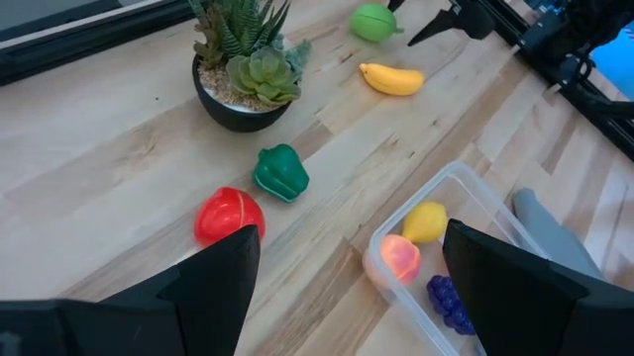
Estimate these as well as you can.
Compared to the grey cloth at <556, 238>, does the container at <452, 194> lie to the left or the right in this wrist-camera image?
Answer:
left
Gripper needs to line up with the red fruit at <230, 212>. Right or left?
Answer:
left
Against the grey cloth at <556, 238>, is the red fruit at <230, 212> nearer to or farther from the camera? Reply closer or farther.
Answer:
closer
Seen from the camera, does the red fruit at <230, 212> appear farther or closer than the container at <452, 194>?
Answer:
closer
